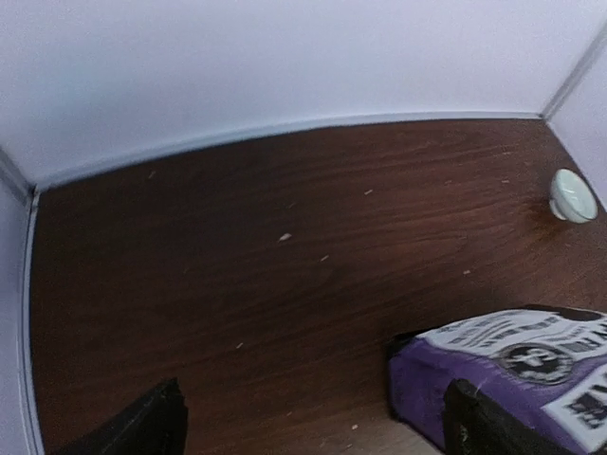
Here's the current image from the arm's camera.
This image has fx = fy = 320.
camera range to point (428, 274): 15.5 inches
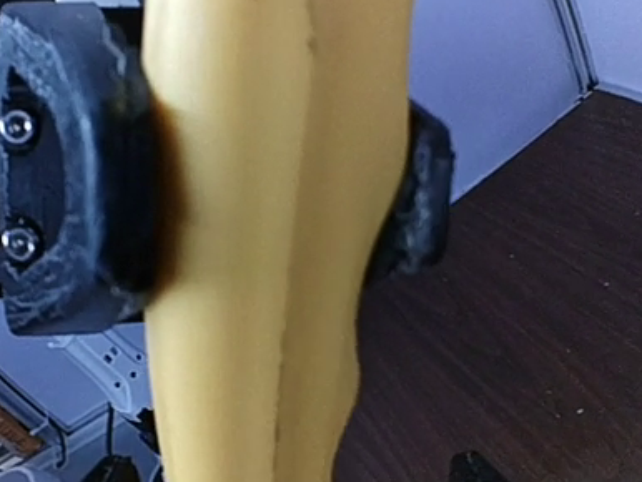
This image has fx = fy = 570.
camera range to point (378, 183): 2.1 inches
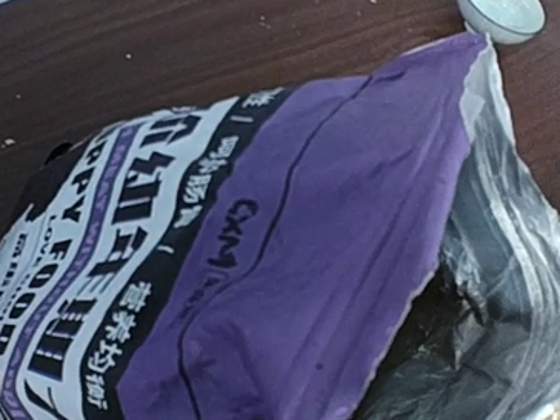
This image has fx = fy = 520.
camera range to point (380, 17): 21.3 inches
